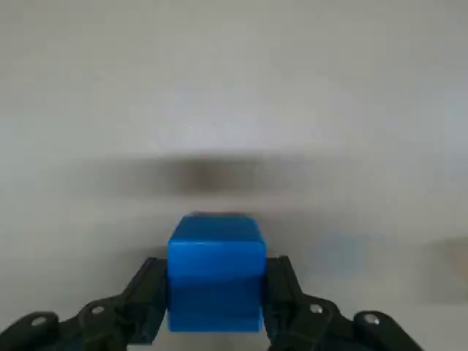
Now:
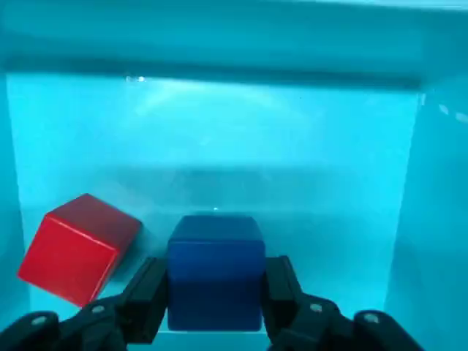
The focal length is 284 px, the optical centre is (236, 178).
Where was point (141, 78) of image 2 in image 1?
out of view
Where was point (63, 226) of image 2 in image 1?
out of view
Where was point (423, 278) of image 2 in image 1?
out of view
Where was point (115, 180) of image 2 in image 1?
out of view
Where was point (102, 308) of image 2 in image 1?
on the gripper
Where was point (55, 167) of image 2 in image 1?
out of view
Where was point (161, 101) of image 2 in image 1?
out of view
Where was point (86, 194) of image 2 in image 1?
out of view
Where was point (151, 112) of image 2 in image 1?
out of view
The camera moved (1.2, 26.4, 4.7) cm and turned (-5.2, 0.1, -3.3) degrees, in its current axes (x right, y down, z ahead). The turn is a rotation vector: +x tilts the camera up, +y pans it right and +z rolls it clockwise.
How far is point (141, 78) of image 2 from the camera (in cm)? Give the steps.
Match in image 1: out of view, so can't triangulate
Depth by eye ≈ 19.8 cm
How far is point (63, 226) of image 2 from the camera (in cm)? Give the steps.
Match in image 1: out of view, so can't triangulate
Depth by eye ≈ 16.5 cm
